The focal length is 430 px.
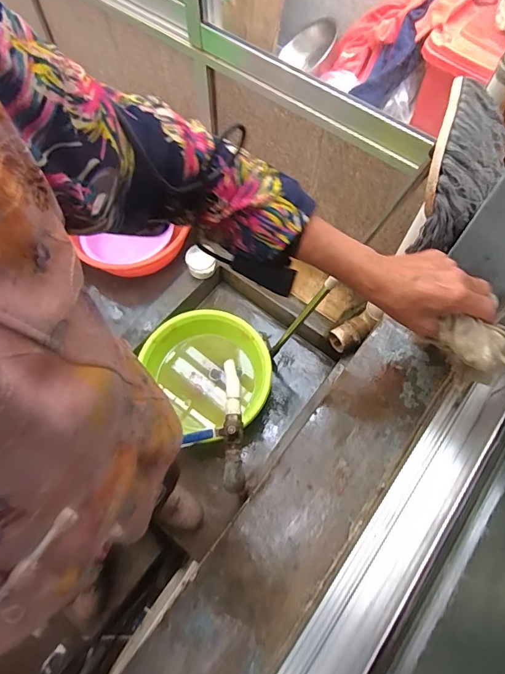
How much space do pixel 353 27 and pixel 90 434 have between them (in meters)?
1.981

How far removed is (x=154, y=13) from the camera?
1.124m

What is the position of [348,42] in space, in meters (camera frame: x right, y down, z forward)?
(0.393, -1.203, 1.690)

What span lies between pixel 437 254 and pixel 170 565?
114.0 centimetres

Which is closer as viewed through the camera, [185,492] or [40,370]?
[40,370]

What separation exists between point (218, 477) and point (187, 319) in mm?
498

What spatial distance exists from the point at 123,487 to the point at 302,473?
264 millimetres

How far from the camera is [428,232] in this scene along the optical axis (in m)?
0.551

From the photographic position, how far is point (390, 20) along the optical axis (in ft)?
4.869

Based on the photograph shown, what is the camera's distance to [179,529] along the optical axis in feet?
3.837

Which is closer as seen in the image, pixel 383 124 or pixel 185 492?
pixel 383 124

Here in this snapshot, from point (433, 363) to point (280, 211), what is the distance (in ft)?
1.100

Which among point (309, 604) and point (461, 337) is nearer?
point (461, 337)

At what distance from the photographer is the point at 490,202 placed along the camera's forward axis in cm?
44.7

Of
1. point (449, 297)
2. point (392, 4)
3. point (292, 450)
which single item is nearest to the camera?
point (449, 297)

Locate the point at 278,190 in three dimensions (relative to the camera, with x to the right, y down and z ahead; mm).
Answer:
(24, -134, 387)

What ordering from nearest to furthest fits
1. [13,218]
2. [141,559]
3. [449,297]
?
[13,218] < [449,297] < [141,559]

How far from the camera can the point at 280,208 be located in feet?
1.265

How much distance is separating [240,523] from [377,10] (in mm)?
1919

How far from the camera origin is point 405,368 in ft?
1.935

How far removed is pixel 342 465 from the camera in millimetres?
538

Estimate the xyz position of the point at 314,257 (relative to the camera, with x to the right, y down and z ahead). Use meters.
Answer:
(0.061, -0.078, 0.420)

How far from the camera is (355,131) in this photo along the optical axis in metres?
0.968
